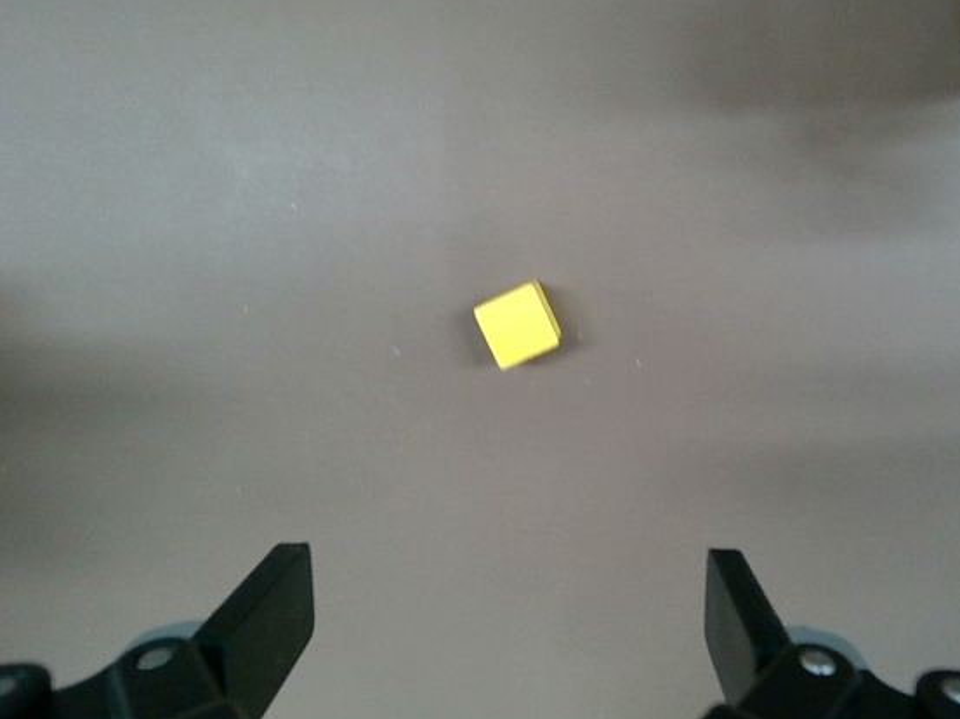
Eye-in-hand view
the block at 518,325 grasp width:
5.4 cm
